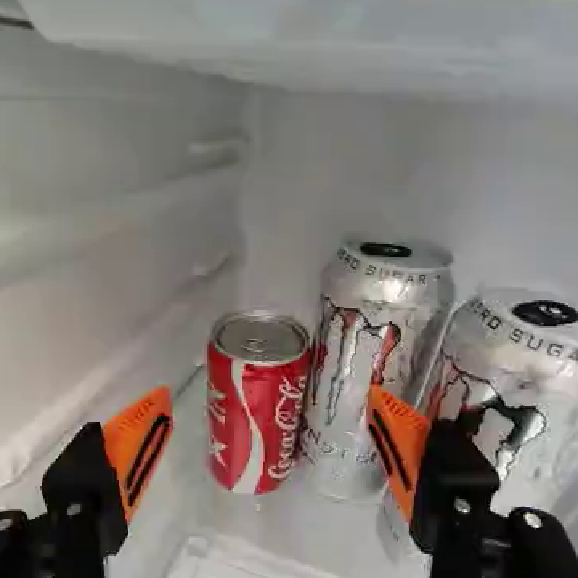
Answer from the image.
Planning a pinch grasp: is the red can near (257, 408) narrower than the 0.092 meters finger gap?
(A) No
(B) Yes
(B) Yes

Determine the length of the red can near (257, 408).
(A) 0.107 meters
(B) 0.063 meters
(A) 0.107 meters

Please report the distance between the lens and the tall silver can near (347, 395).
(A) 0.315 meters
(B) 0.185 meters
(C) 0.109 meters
(B) 0.185 meters

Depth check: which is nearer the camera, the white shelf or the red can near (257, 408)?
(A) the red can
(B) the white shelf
(B) the white shelf

